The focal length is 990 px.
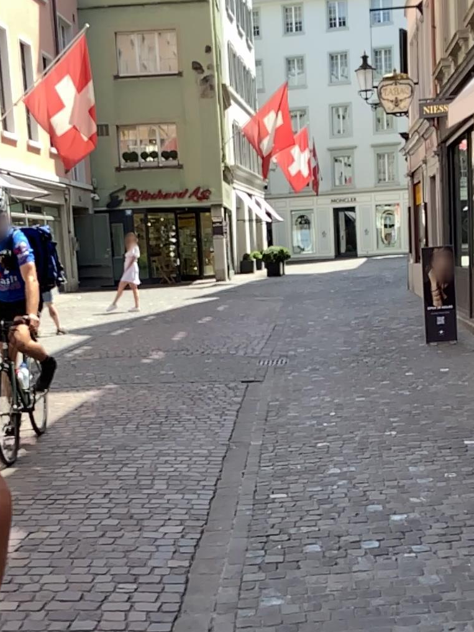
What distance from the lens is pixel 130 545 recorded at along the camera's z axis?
188 inches

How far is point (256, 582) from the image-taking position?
424cm

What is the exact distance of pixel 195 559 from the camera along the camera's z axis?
4568mm

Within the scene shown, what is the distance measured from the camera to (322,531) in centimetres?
485

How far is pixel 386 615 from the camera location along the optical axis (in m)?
3.78
